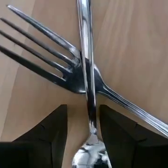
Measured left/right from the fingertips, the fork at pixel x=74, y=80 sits 0.008 meters to the left.
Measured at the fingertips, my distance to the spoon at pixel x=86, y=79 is 0.026 meters.
